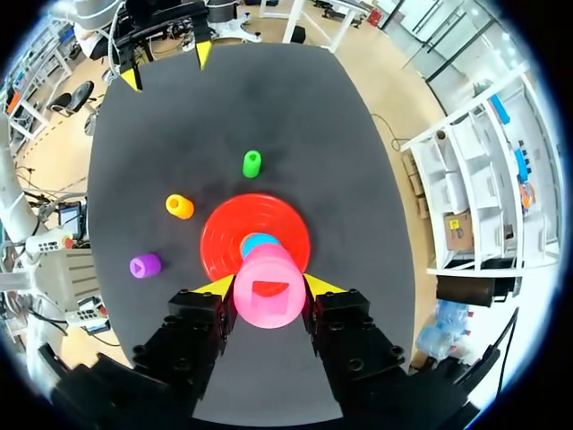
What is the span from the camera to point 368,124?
1.251 ft

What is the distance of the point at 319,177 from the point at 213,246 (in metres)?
0.21

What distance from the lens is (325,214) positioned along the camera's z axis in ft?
1.07

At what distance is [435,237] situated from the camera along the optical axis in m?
1.06

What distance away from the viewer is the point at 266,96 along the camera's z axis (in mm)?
349

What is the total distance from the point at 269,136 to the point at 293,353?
40.6 centimetres

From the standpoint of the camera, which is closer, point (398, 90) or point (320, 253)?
point (320, 253)

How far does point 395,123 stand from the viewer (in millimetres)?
1381

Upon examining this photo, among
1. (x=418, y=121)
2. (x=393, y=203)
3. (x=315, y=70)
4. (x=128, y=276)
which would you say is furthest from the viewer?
(x=418, y=121)

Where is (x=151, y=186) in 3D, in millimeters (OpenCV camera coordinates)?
(-220, -40, 284)

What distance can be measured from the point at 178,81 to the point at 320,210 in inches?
16.88

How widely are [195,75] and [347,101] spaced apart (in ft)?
1.22

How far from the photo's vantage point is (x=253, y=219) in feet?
0.92

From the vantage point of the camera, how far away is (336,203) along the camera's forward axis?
0.33 m

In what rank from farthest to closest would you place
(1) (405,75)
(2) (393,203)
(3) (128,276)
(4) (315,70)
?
(1) (405,75) > (4) (315,70) > (2) (393,203) > (3) (128,276)

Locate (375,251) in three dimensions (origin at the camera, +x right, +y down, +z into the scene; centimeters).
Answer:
(19.7, 8.3, 33.0)

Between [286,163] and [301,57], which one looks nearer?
[286,163]

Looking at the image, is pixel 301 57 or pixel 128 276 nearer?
pixel 128 276

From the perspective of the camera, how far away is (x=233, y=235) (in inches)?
10.71

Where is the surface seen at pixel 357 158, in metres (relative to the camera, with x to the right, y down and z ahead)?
(0.170, -0.106, 0.357)

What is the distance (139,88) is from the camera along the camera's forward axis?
0.526ft

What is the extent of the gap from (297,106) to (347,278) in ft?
1.17

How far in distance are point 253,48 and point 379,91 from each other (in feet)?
5.60
